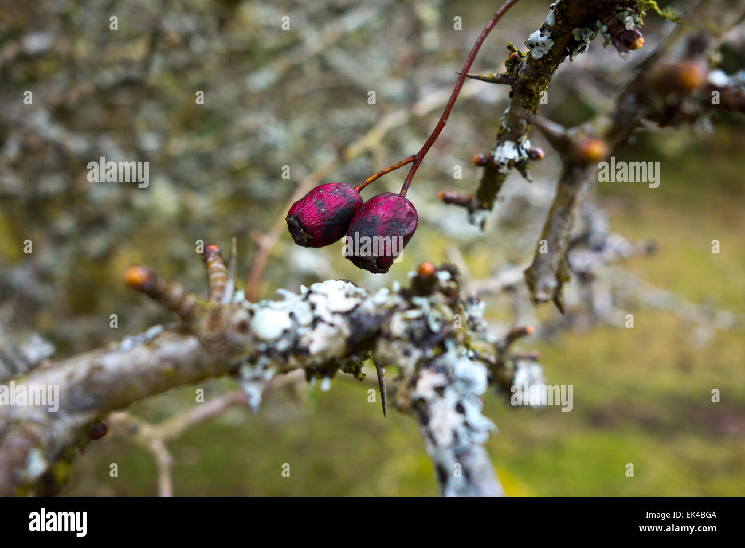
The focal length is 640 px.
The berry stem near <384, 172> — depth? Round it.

About 3 in

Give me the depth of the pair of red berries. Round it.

About 4 in

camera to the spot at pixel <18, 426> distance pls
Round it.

About 3 in

